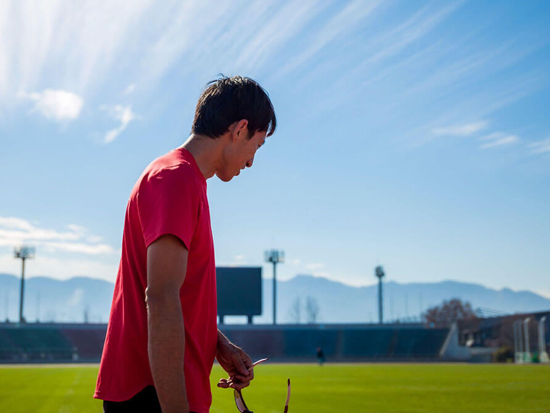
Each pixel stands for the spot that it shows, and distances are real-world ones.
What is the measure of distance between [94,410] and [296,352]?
204ft

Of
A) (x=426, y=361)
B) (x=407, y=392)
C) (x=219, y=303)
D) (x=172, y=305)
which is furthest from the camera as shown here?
(x=219, y=303)

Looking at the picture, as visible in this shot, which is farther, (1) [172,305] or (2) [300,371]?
(2) [300,371]

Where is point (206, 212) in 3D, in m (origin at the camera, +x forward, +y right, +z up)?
(2.15, -0.23, -0.02)

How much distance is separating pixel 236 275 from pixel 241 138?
68433 mm

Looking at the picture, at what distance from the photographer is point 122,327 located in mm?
2119

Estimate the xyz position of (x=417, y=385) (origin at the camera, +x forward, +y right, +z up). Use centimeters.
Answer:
(2025, 458, -573)

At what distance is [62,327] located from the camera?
73.2m

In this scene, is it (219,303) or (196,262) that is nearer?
(196,262)

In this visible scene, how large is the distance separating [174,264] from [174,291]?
0.27 ft

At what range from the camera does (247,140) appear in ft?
7.95

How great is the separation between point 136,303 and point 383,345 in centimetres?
7371

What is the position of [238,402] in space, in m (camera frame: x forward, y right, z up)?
(2.57, -0.15, -0.80)

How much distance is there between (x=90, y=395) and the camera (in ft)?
52.4

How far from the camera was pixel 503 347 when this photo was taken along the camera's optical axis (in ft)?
197

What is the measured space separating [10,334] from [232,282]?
25309mm

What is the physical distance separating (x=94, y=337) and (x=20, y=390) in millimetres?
56405

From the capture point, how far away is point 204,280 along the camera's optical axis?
2.16 m

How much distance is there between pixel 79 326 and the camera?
2870 inches

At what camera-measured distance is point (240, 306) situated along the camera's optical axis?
69560 millimetres

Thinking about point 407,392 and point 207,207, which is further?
point 407,392

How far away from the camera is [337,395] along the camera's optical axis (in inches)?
640

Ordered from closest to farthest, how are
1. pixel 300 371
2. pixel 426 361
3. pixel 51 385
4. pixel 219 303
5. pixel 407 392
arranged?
pixel 407 392 < pixel 51 385 < pixel 300 371 < pixel 426 361 < pixel 219 303
